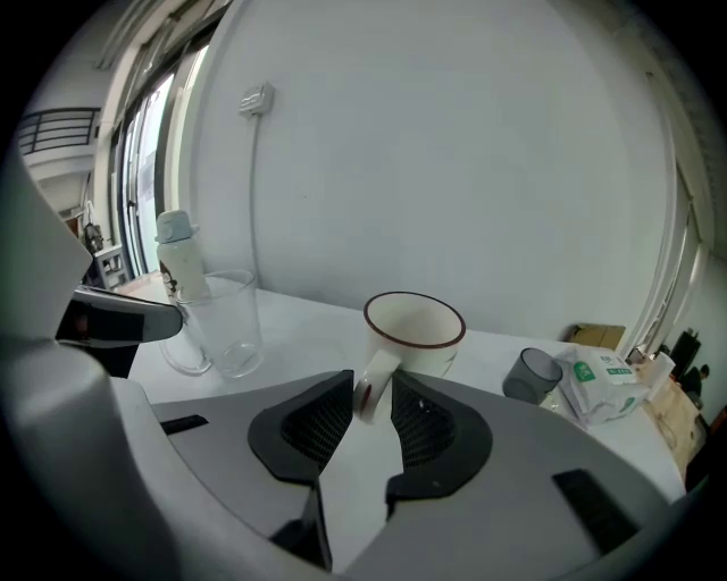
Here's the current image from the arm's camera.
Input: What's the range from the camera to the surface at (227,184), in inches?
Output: 14.8 inches
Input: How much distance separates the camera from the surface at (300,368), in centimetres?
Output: 18.3 centimetres
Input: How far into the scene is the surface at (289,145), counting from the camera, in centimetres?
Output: 32.8 centimetres
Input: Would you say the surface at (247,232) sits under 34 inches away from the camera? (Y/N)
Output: Y
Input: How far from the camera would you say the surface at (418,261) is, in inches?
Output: 15.2 inches
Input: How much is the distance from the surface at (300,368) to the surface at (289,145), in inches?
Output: 19.0 inches
